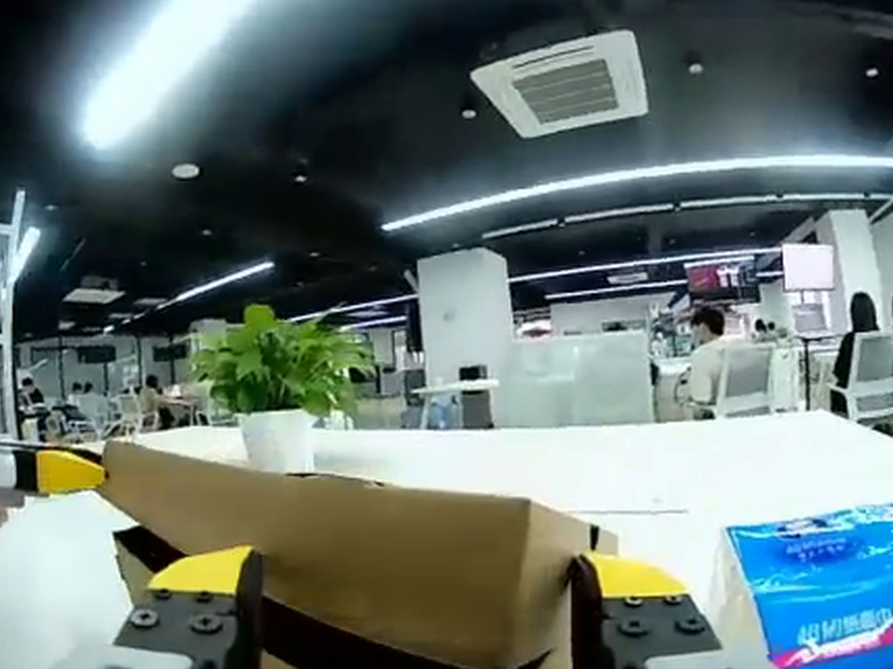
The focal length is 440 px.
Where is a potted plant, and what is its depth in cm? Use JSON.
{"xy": [273, 370], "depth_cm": 77.2}
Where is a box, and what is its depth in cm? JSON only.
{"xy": [447, 584], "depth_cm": 9.2}
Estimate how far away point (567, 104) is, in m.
2.256
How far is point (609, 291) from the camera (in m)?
4.829
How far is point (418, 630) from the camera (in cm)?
9.0
